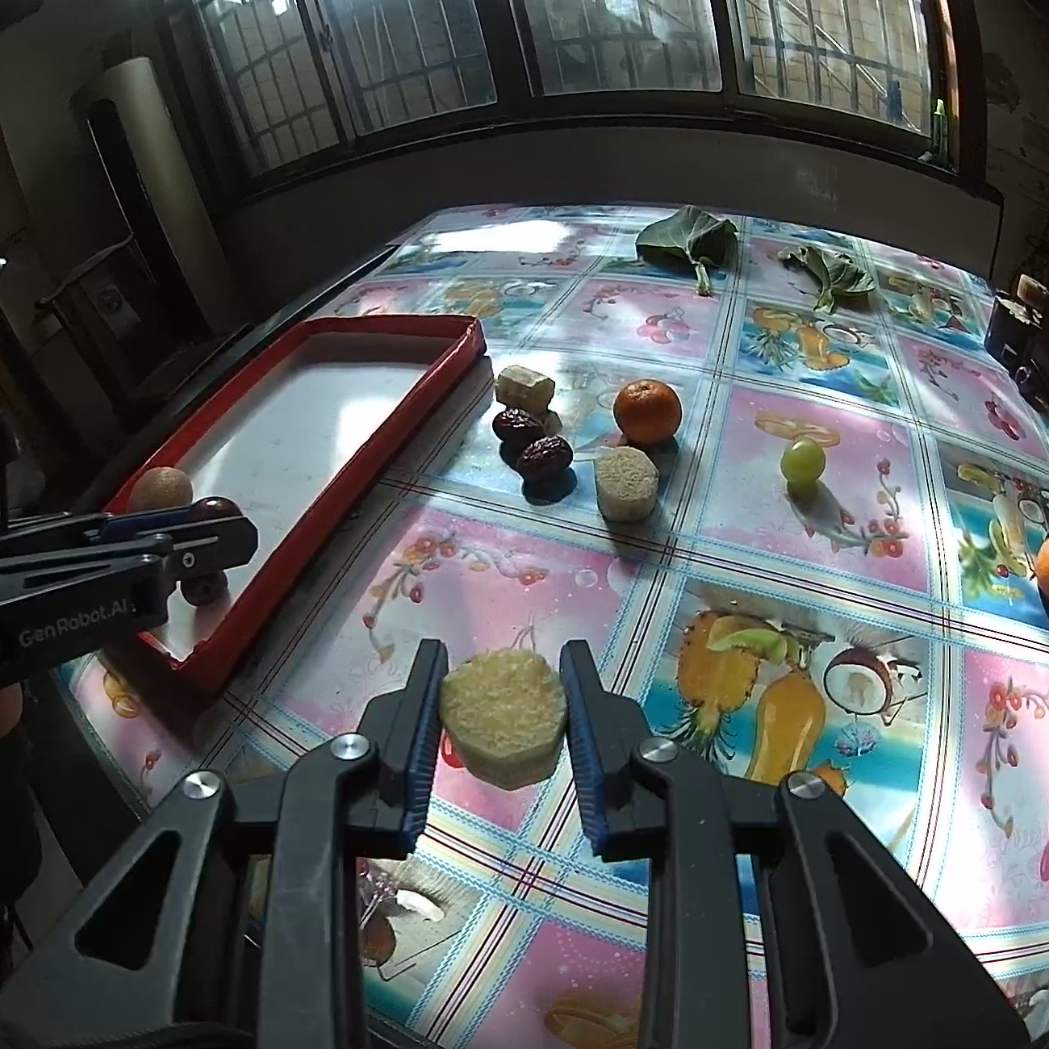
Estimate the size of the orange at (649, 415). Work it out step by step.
Physical size: about 3.4 cm
Edges: (632, 381), (662, 440)
Size in the image = sqrt((662 - 632)^2 + (440 - 381)^2) = 66 px
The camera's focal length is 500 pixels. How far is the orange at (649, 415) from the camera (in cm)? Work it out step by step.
Depth = focal length * physical size / size in the image = 500 * 3.4 / 66 = 25.8 cm
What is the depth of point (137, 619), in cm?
10.0
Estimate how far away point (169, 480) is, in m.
0.272
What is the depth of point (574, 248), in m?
0.479
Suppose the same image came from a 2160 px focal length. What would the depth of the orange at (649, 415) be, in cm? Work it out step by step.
Depth = focal length * physical size / size in the image = 2160 * 3.4 / 66 = 111.3 cm
